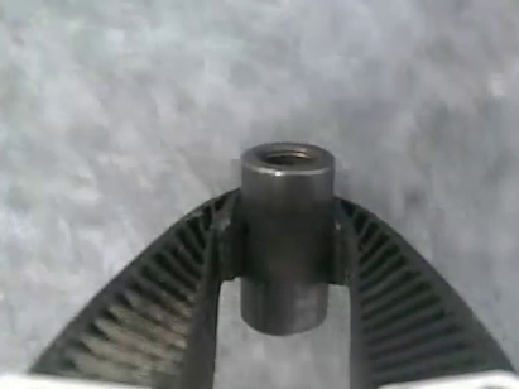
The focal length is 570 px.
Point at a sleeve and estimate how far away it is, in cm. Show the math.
Pixel: (287, 245)
Edges: (288, 143), (290, 334)
Size in the image = sqrt((290 - 288)^2 + (334 - 143)^2) = 191 px
Actual size ≈ 3.9 cm
Distance from the camera = focal length * actual size / size in the image = 570 * 3.9 / 191 = 11.6 cm
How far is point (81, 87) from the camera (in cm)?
12.2
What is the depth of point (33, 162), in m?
0.121
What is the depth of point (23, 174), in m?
0.121
